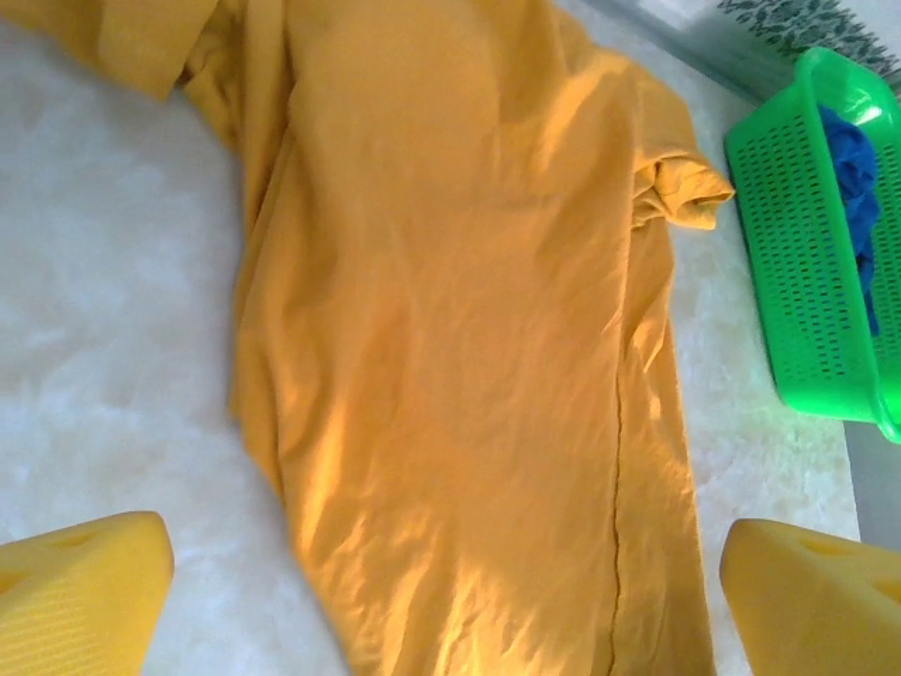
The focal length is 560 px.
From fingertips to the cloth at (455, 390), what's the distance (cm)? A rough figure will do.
23 centimeters

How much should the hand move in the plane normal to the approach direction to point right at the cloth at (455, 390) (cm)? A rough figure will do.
right: 1 centimeter, down: 9 centimeters

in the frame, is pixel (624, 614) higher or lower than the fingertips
lower

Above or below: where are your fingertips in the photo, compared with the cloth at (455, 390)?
below

